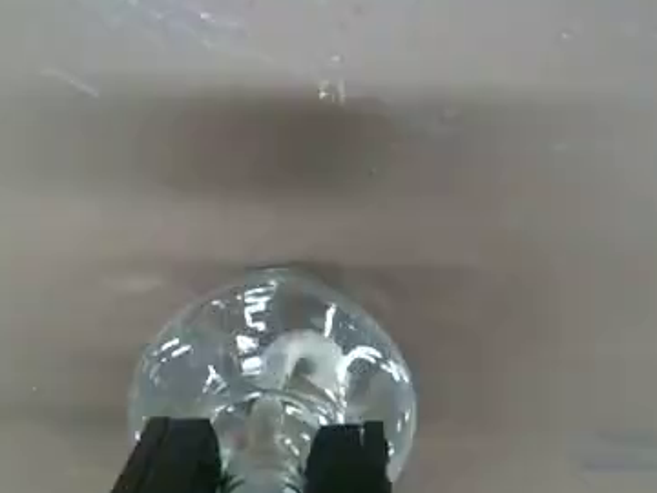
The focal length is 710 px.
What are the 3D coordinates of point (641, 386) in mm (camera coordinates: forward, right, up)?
(245, 107, -48)

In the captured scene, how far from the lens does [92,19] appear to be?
8.08 inches

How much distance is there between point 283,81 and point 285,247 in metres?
0.052

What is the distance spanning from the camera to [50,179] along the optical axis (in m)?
0.218

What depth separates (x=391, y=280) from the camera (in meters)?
0.231

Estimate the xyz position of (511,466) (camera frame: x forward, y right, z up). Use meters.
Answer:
(0.253, 0.065, -0.078)

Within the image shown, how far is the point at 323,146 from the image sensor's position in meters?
0.218

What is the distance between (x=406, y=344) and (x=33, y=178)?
0.431 feet

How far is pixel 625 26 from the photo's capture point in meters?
0.210

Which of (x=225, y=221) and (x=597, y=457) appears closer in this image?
(x=225, y=221)

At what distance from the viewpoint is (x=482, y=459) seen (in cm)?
25.2

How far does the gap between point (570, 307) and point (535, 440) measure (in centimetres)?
5.1

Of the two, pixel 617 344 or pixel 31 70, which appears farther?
pixel 617 344

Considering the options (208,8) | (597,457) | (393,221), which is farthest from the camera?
(597,457)

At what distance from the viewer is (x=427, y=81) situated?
213 mm

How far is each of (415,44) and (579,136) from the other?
0.059m

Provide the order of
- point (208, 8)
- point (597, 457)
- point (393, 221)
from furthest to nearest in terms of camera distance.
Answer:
point (597, 457), point (393, 221), point (208, 8)

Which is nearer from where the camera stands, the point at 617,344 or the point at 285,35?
the point at 285,35

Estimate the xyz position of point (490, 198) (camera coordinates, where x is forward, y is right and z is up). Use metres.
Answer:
(0.224, 0.051, 0.015)

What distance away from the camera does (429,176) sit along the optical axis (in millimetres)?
222

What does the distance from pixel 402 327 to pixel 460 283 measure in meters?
0.024

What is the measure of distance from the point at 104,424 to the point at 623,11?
0.700ft

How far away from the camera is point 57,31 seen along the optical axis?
0.676ft
